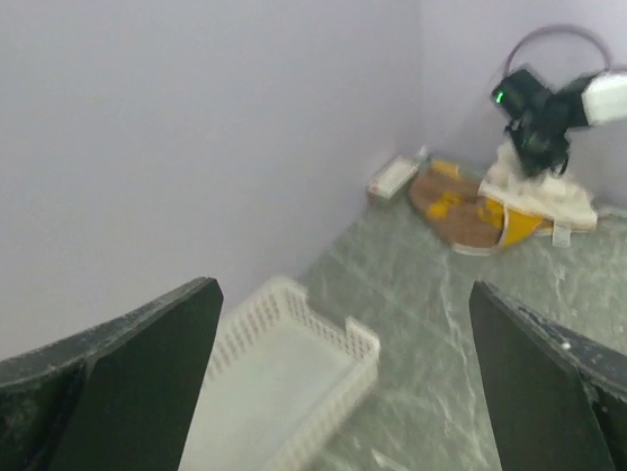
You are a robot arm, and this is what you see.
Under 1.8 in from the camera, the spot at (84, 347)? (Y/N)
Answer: N
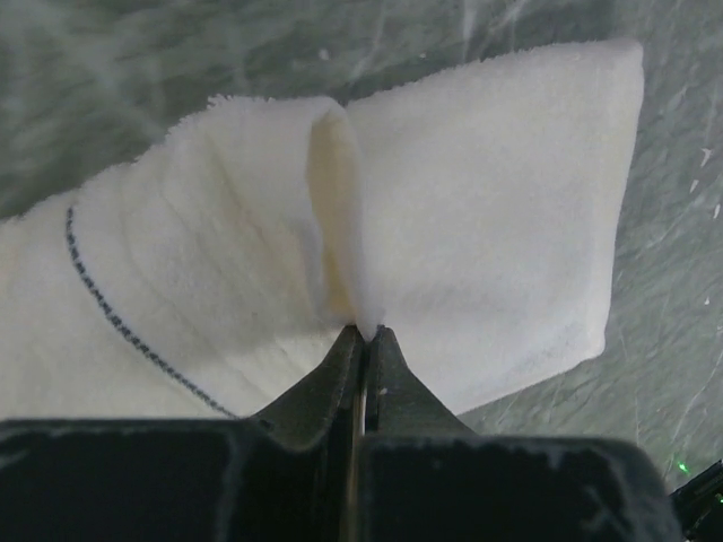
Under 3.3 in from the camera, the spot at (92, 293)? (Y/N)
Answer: N
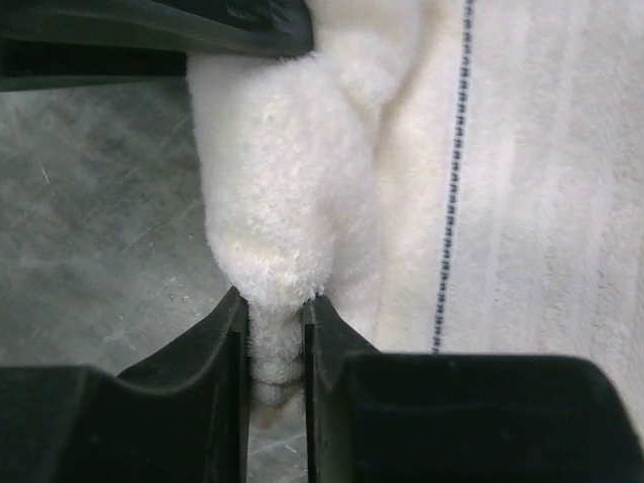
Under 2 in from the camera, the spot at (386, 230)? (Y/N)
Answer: N
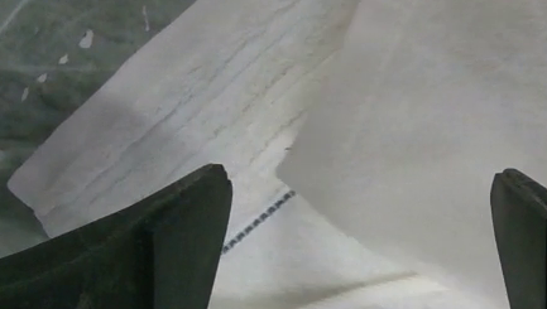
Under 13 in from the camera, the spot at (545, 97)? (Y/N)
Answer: Y
